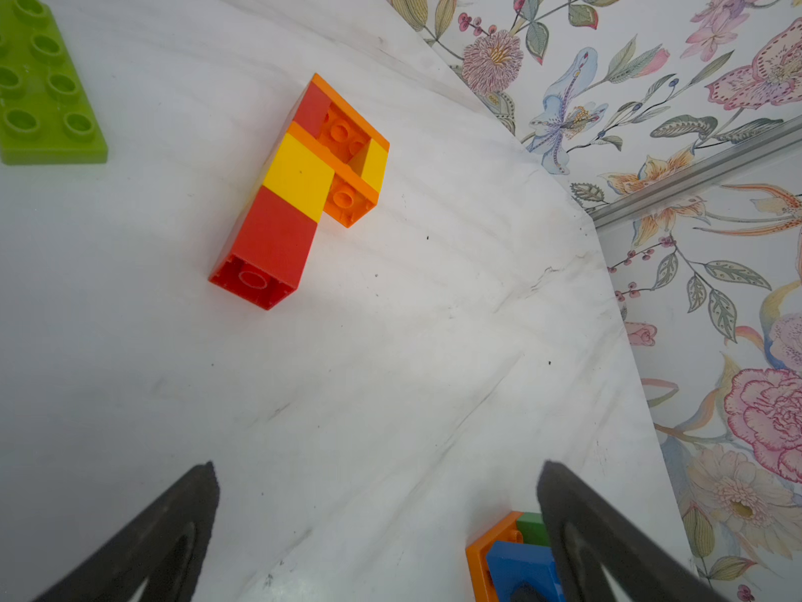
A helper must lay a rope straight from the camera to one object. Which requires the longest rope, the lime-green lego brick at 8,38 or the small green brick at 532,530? The small green brick.
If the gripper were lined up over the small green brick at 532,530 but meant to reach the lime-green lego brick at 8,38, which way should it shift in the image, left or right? Left.
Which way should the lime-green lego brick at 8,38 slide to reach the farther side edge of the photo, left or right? Right.
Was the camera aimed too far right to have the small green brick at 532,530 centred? No.
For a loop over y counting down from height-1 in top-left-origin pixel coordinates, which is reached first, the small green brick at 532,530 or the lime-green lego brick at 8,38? The small green brick.
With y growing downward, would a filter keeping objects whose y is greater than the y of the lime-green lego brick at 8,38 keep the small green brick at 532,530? Yes.
